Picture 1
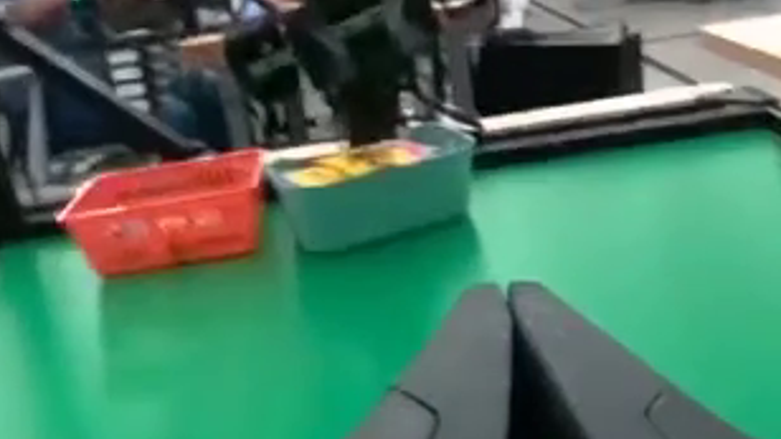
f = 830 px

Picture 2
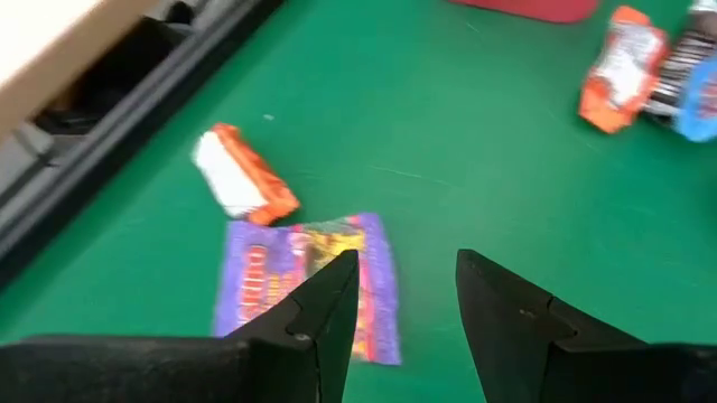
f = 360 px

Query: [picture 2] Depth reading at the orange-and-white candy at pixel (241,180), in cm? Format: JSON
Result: {"result_cm": 19.7}
